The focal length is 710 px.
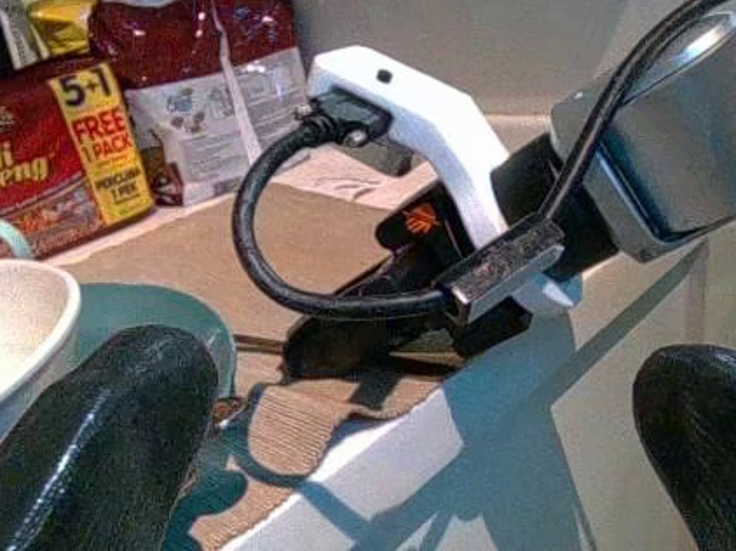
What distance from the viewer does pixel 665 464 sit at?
0.093 metres

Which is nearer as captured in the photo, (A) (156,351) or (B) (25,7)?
(A) (156,351)

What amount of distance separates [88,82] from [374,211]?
0.751ft

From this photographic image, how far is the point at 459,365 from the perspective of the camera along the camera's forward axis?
0.897 ft

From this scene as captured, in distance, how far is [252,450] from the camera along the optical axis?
0.797 ft

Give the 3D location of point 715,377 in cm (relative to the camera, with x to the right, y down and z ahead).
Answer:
(4.2, 1.2, 8.4)

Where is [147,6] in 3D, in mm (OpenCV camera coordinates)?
(-166, -202, 539)

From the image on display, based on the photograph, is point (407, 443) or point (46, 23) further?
point (46, 23)

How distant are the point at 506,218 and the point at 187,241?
30.7 cm

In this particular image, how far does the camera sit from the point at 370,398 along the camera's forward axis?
10.30 inches

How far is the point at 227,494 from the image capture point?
0.224 m

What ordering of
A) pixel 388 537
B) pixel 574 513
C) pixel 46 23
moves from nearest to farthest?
pixel 388 537 → pixel 574 513 → pixel 46 23

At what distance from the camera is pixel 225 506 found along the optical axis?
0.219 meters

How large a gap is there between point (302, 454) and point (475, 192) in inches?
4.04

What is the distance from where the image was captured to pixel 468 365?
274 millimetres

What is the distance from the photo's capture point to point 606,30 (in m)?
0.428

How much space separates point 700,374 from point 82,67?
0.519 metres

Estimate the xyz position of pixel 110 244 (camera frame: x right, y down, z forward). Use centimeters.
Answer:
(-18.3, -2.1, 50.3)

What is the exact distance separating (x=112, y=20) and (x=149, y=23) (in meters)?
0.026

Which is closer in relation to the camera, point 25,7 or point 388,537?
point 388,537

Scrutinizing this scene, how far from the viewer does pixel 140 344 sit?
0.085 metres

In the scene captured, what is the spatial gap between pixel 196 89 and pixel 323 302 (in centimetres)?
39.8

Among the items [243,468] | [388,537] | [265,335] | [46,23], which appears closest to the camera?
[243,468]
